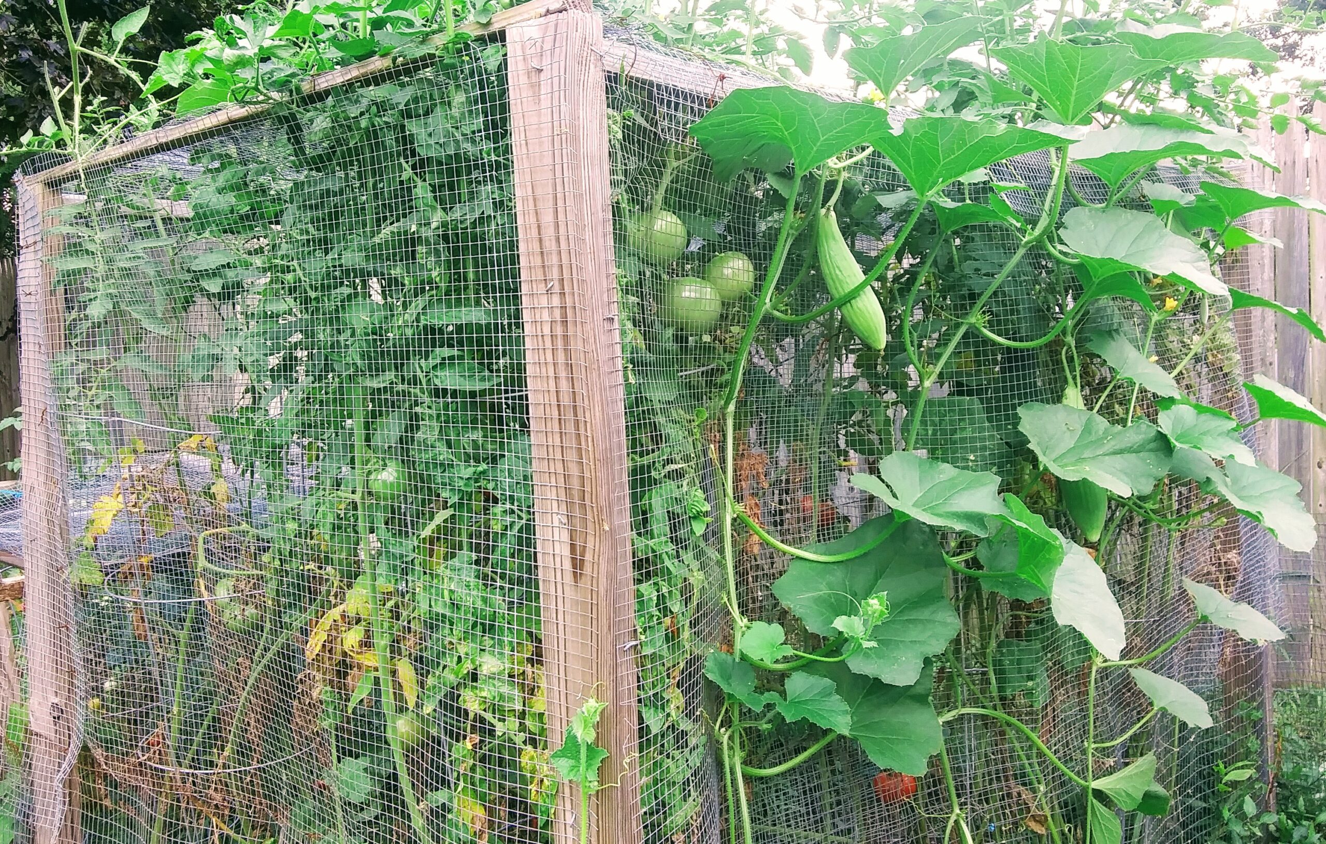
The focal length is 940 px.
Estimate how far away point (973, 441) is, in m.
1.127
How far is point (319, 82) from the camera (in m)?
0.990
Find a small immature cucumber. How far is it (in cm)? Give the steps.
Pixel: (848, 280)
Edge pixels: (820, 212), (878, 349)
Apparent span = √((878 − 820)² + (349 − 212)²) = 149 px
Real span ≈ 16.0 cm
Distance from the camera = focal length × real span ÷ apparent span = 940 × 16.0 ÷ 149 = 100.9 cm
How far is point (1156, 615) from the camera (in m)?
1.303
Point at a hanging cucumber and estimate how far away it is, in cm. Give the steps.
Pixel: (1083, 491)
Edge pixels: (1069, 384), (1092, 542)
Apparent span = √((1092 − 1069)² + (542 − 384)²) = 160 px
Real span ≈ 18.9 cm
Distance from the camera = focal length × real span ÷ apparent span = 940 × 18.9 ÷ 160 = 111.0 cm
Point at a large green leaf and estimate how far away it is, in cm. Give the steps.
Pixel: (874, 577)
Edge pixels: (776, 581), (956, 616)
Apparent span = √((956 − 776)² + (616 − 581)²) = 183 px
Real span ≈ 19.9 cm
Distance from the camera = focal length × real span ÷ apparent span = 940 × 19.9 ÷ 183 = 102.2 cm
